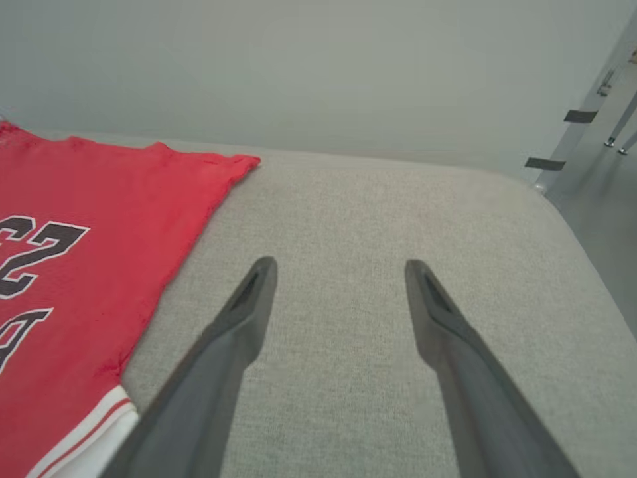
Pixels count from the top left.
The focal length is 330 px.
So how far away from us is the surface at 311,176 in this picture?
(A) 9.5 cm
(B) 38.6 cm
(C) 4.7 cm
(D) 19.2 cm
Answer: (B) 38.6 cm
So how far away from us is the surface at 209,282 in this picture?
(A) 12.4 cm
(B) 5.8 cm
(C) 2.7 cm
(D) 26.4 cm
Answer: (D) 26.4 cm
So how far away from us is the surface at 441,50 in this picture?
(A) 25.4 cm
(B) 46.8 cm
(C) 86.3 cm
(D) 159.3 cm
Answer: (B) 46.8 cm
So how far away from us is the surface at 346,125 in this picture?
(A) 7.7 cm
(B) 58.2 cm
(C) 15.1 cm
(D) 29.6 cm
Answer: (B) 58.2 cm
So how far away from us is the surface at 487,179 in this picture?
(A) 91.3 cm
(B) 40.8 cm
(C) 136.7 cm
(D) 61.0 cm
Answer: (B) 40.8 cm
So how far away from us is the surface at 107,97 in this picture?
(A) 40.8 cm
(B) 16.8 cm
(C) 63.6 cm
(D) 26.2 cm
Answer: (C) 63.6 cm
